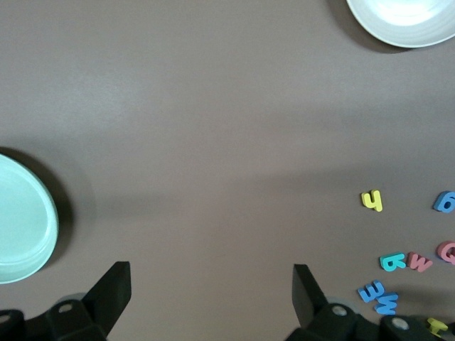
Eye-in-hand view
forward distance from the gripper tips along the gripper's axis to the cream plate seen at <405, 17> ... 0.204 metres.
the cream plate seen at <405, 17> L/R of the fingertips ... Right.
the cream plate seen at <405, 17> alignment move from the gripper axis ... 0.233 metres right, 0.243 metres up.
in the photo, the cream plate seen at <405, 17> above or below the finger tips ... Above.
